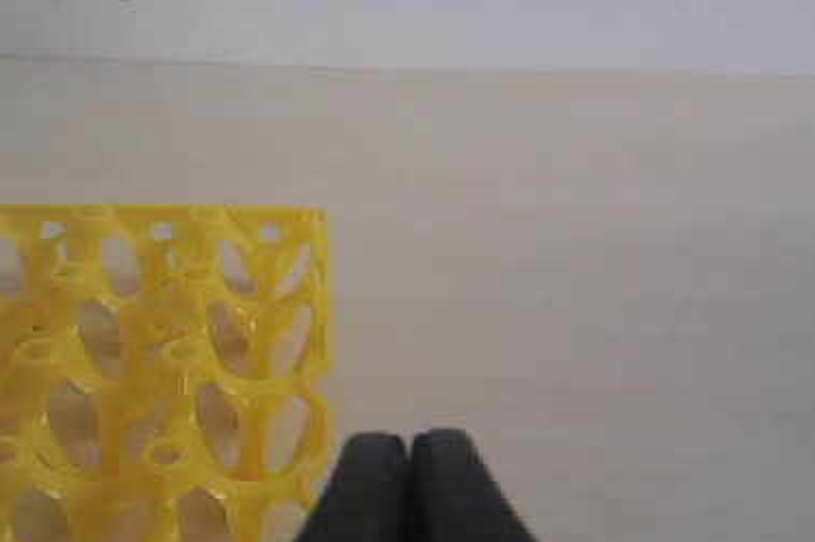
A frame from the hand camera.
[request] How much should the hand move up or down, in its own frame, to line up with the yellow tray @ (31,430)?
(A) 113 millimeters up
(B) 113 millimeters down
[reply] (B) 113 millimeters down
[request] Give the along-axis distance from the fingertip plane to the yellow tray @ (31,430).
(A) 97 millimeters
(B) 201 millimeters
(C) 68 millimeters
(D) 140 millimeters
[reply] (B) 201 millimeters
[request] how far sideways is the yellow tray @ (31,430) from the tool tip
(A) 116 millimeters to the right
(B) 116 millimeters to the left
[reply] (B) 116 millimeters to the left
